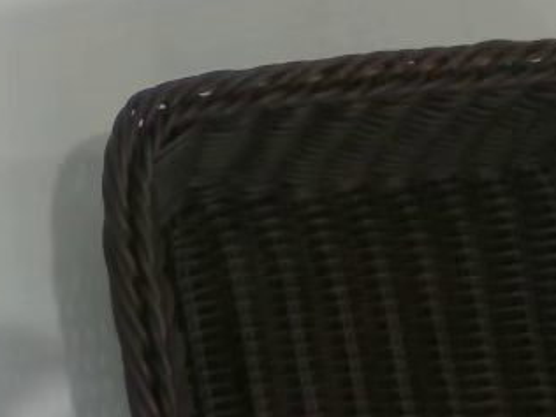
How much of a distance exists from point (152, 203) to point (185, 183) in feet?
0.24

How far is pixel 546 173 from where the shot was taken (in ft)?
1.60

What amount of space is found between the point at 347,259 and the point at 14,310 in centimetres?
14.0

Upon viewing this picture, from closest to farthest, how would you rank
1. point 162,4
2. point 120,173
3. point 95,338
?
point 120,173 → point 95,338 → point 162,4

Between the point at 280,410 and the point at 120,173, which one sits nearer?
the point at 120,173

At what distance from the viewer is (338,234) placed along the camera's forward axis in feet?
1.51

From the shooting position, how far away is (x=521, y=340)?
18.59 inches

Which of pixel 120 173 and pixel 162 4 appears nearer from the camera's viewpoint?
pixel 120 173

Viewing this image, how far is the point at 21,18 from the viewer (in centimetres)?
45.3

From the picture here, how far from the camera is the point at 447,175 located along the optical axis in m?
0.48

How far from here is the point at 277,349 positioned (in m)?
0.44

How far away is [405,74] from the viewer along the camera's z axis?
38.1cm

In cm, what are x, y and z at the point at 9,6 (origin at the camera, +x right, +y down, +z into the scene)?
(-11.3, -8.5, 45.2)

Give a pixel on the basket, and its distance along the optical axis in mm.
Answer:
(421, 303), 464 mm

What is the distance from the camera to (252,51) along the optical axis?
479 millimetres

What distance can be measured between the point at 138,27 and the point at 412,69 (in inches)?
5.49

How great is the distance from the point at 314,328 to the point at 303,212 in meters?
0.05

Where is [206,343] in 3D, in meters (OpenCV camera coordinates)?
(-0.029, 0.055, 0.435)
